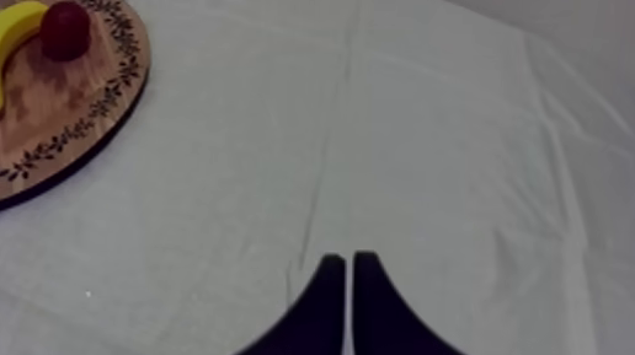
Based on this photo, what's the distance between pixel <585, 199> and pixel <378, 41> (metres)? Digits only.

0.265

Estimate the camera's range to pixel <574, 236>. (Unit: metres) Digits only.

0.353

Where along the depth axis is pixel <577, 179>, counting from the camera (metres)? Digits only.

0.407

How far does pixel <585, 199> lie from the point of view of this shot (metres)? Digits only.

0.389

Say which is more distant from the camera: pixel <320, 324> or pixel <404, 64>.

pixel <404, 64>

Is pixel <551, 25> located more distant from the camera compared to pixel <378, 41>?

yes

